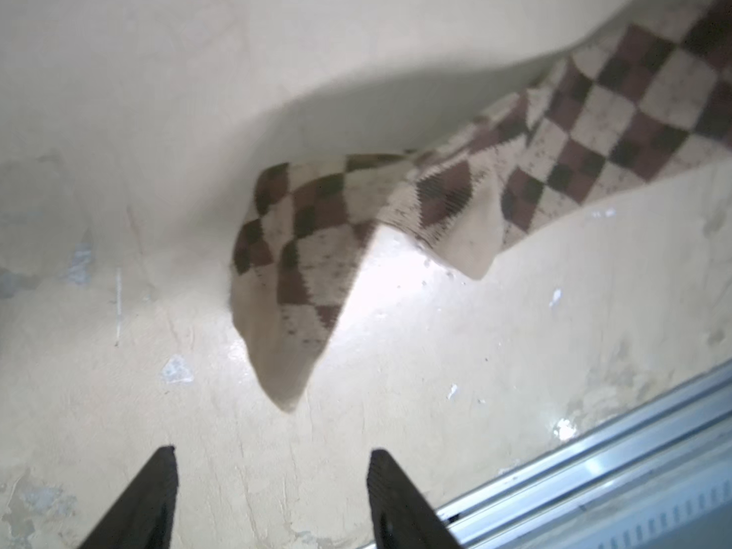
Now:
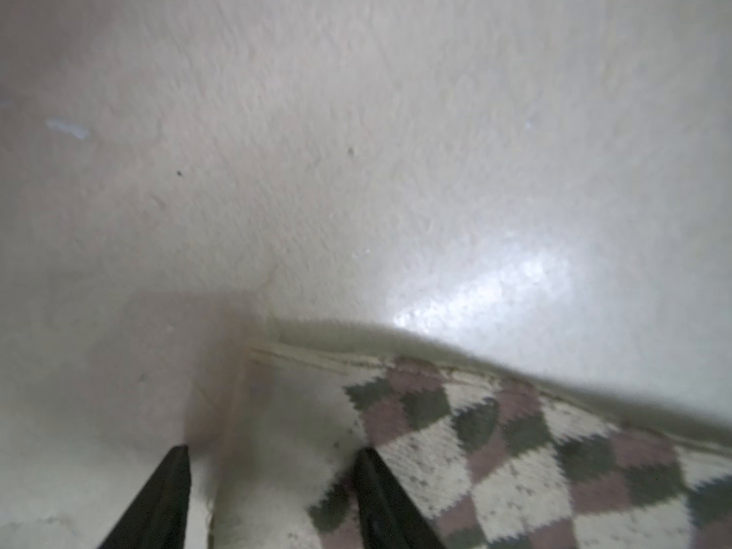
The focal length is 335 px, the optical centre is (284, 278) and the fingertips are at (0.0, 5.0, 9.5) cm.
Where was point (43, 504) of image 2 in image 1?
[41, 139]
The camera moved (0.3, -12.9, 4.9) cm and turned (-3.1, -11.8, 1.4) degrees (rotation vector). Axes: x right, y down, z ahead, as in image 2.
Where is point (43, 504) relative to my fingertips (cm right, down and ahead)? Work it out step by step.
In image 1: (41, 139)
Lens distortion: small
Corrected for the turn = (41, 139) rotated by (3.1, 11.8, -1.4) degrees = (127, 139)
Shift in y = 139 - 504 = -365 px
Pixels from centre = 139 - 278 = -139 px
Depth = (focal length * move down - pixels from centre * move ahead) / shift = (335 * (-12.9) - (-139) * 4.9) / (-365) = (-4321.5 - (-681.1)) / (-365) = -3640.4 / (-365) = 10.0 cm
Right of the camera ≈ -7.2 cm
Down from the camera ≈ 6.3 cm
From the fingertips = (right, down, depth) - fingertips = (-7.2, 6.3, 10.0) - (0.0, 5.0, 9.5) = (-7.2, 1.3, 0.5) cm
Between the fingers? no
